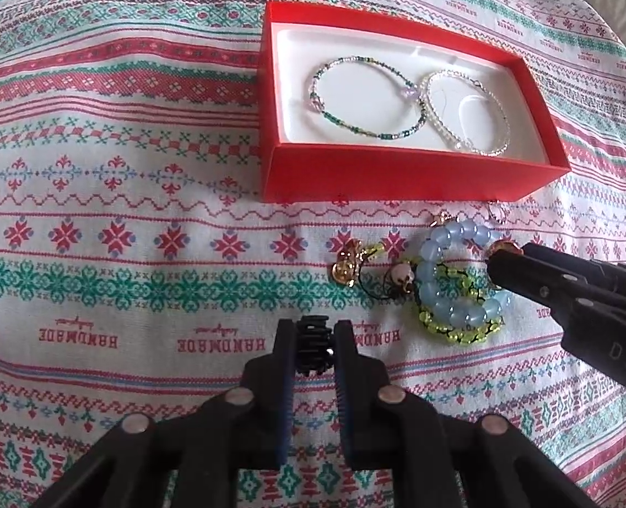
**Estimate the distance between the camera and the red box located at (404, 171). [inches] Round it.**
6

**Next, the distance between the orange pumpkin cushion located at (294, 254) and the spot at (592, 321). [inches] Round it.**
not visible

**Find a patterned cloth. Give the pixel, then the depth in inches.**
(106, 229), 5 inches

